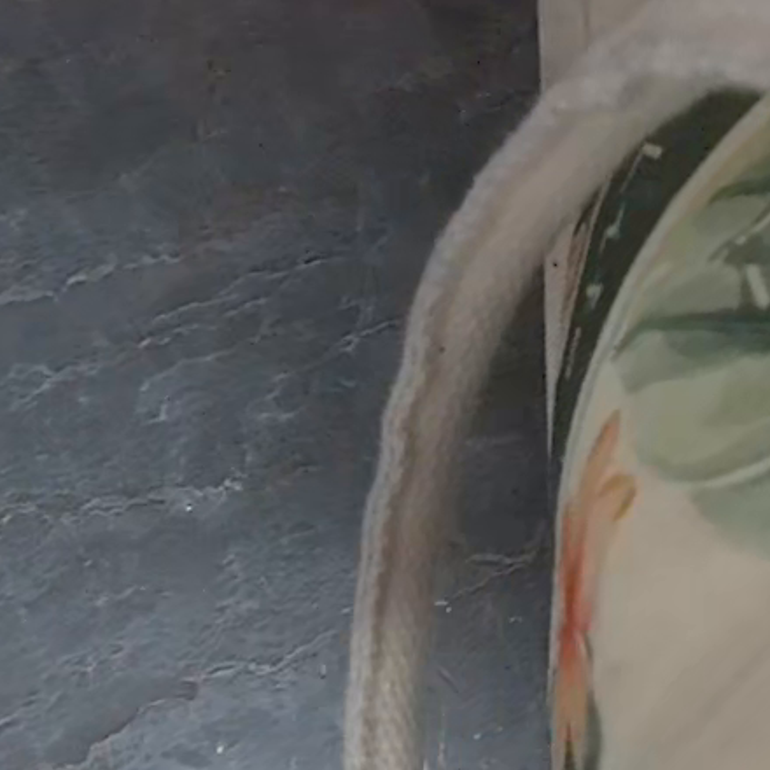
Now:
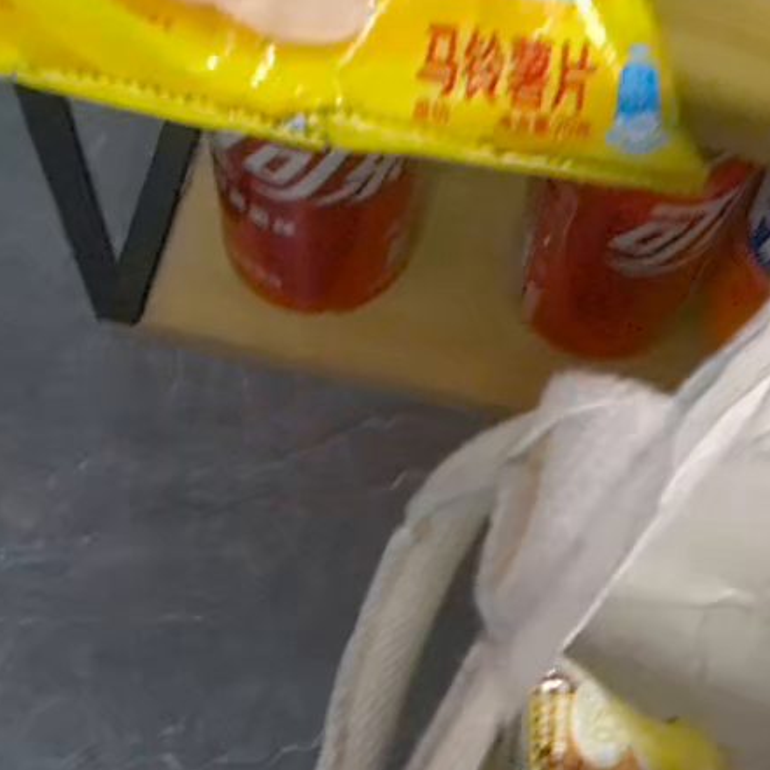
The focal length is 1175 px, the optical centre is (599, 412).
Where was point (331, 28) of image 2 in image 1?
out of view
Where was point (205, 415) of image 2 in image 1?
out of view
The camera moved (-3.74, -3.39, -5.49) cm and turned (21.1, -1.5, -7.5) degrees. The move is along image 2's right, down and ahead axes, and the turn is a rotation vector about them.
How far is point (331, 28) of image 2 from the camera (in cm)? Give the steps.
Match in image 1: out of view, so can't triangulate
Depth ≈ 24.0 cm
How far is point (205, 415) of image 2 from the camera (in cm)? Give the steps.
Match in image 1: out of view, so can't triangulate
Depth ≈ 41.0 cm
